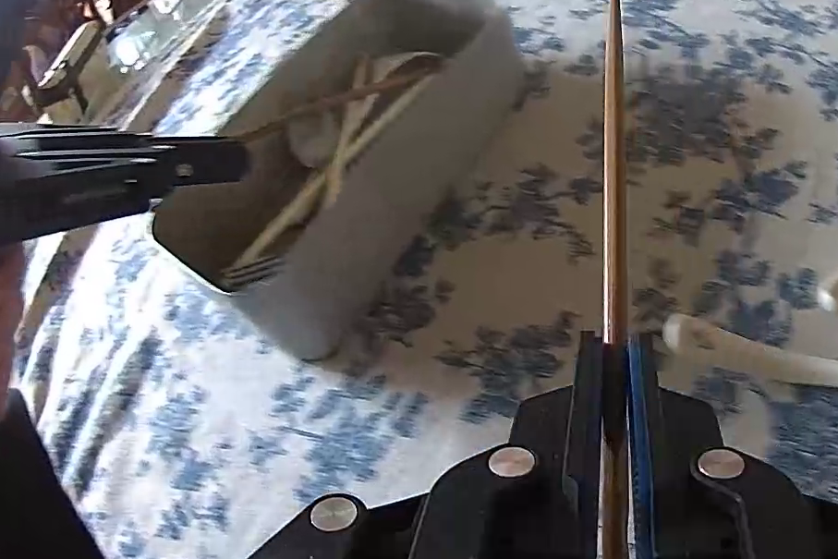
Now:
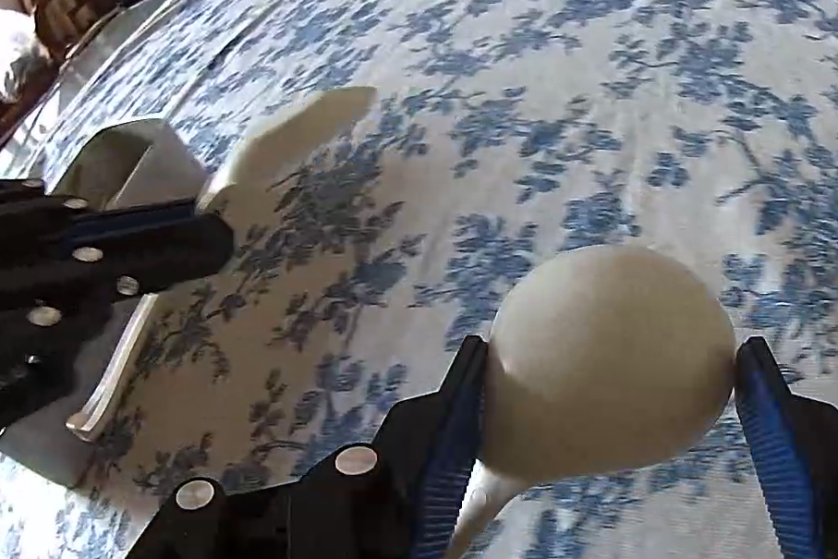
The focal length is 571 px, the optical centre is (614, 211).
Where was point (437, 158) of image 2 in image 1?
[802, 100]
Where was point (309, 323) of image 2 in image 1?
[697, 220]
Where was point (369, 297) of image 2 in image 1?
[762, 205]
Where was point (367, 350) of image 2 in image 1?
[771, 252]
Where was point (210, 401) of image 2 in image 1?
[567, 281]
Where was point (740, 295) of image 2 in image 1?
out of view
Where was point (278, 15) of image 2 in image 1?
out of view
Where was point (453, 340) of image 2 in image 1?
out of view
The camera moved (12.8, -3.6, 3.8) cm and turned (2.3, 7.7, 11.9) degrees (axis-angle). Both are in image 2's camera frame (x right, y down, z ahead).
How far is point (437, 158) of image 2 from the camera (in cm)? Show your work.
Match in image 1: (802, 100)
Lens distortion: too large to triangulate
Depth ≈ 25.5 cm
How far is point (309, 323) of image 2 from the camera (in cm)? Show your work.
Match in image 1: (697, 220)
Lens distortion: too large to triangulate
Depth ≈ 20.5 cm
